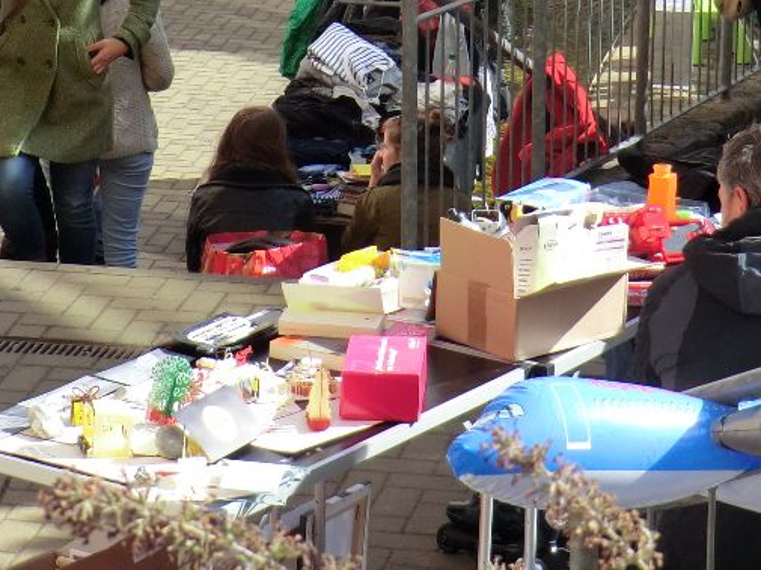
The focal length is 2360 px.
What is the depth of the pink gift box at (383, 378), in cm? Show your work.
Endpoints: (339, 378), (427, 378)
Real size ≈ 18.9 cm
Size in the image = 427 - 339 = 88 px
Depth = focal length × real size / size in the image = 2360 × 18.9 / 88 = 506.9 cm
